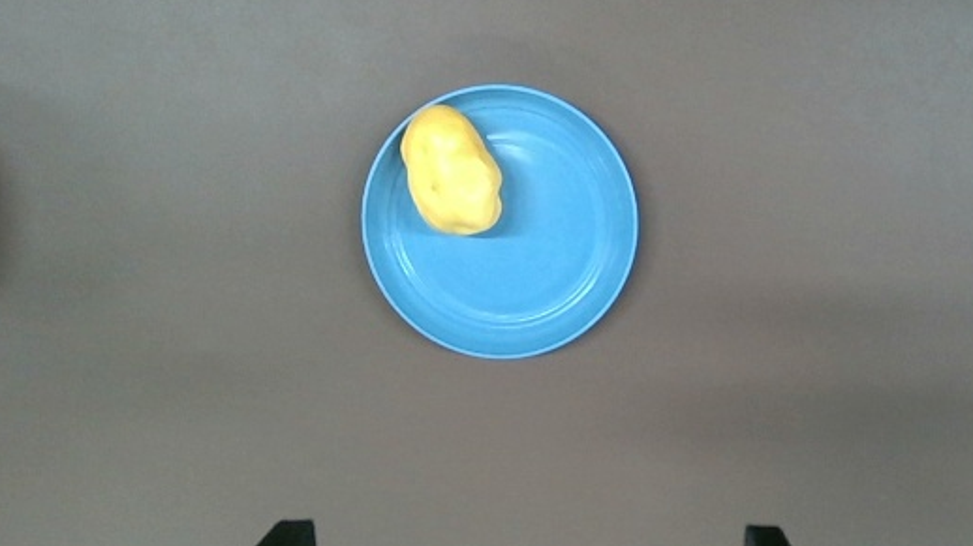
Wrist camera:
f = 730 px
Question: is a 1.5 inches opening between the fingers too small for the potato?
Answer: yes

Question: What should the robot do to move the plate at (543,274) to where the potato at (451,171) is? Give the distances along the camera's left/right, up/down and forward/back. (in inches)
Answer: left by 2.3 inches; up by 2.7 inches; back by 2.2 inches

